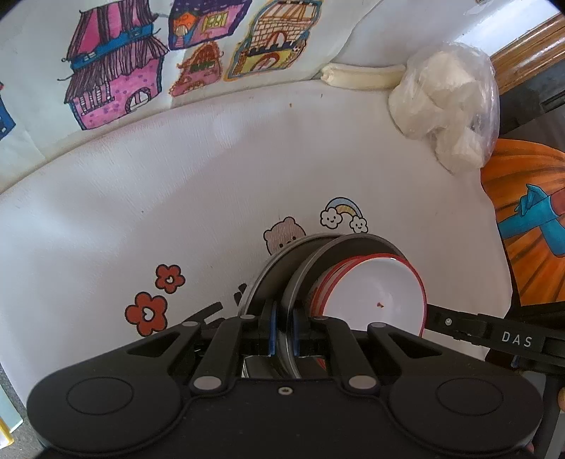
Q1. Which one's further back, the point located at <310, 272> or point <238, 112>?
A1. Point <238, 112> is further.

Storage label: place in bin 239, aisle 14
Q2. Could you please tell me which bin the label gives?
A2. Bin 239

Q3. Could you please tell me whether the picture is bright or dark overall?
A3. Bright overall

Q4. Please determine whether the point located at <360, 75> is closer to the camera than the white table located at <177, 197>.
A4. No.

Q5. How much is the distance from the white table located at <177, 197> to point <328, 139>? Answer in mm.
A5. 169 mm or so.

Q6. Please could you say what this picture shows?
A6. A black gripper is positioned over grey round dishes and a red-rimmed white one on a white surface with colourful drawings, with a clear plastic bag of pale items near the top right.

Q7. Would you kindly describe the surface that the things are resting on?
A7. They are on a white surface decorated with colourful cartoon-like drawings.

